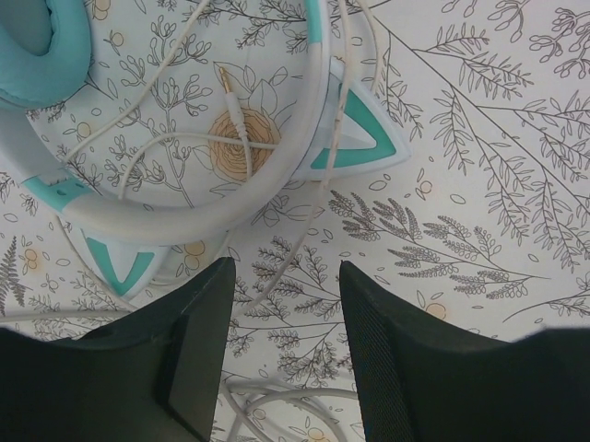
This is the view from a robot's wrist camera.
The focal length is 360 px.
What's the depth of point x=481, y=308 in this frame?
7.4 inches
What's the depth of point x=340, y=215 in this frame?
7.6 inches
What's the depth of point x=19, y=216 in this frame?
9.1 inches
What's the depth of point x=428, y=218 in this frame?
7.2 inches
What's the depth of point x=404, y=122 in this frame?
6.9 inches
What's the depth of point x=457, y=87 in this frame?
6.6 inches
